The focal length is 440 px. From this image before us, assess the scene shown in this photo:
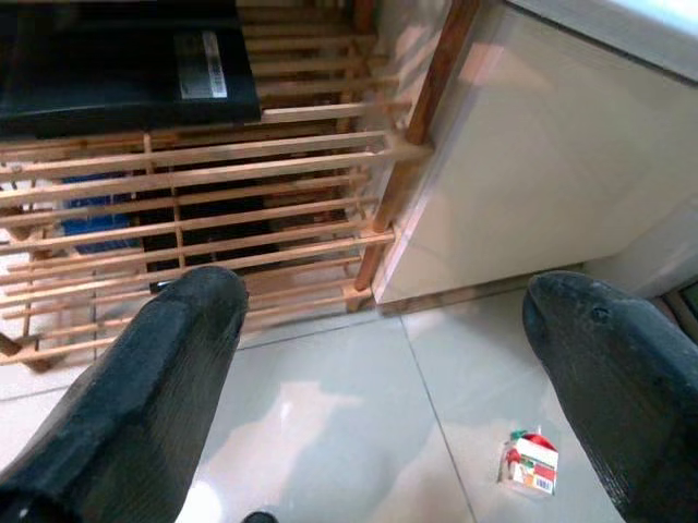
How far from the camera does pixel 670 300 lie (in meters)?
1.017

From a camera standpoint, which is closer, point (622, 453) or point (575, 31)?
point (622, 453)

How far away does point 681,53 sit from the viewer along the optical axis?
7.93 inches

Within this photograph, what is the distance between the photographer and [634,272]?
3.103 feet

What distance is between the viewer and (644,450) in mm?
66

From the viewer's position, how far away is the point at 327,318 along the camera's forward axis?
85.5 centimetres

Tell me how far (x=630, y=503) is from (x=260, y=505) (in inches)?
28.57

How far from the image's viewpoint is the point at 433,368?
0.849 meters

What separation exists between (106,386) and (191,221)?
0.567m

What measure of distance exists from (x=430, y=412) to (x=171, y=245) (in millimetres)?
539

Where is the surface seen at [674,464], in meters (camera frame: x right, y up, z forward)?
(0.045, -0.029, 0.061)

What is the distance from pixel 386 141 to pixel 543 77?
17.2 cm

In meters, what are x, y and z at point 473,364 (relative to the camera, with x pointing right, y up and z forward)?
(0.245, -0.217, 0.867)

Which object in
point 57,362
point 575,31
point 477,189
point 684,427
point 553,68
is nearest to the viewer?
point 684,427

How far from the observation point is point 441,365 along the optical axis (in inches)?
33.64

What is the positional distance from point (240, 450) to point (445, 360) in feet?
1.350

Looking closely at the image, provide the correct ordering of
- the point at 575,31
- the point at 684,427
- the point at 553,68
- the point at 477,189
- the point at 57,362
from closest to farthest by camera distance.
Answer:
the point at 684,427 < the point at 575,31 < the point at 553,68 < the point at 477,189 < the point at 57,362

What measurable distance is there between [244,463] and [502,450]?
0.456 metres

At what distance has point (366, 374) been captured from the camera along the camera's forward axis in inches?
32.08

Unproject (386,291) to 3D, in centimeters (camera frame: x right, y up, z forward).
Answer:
(6.5, -6.5, 78.3)

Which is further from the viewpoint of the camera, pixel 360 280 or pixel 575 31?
pixel 360 280

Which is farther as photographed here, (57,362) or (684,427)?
(57,362)

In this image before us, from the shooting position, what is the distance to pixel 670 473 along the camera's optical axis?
6.2 centimetres
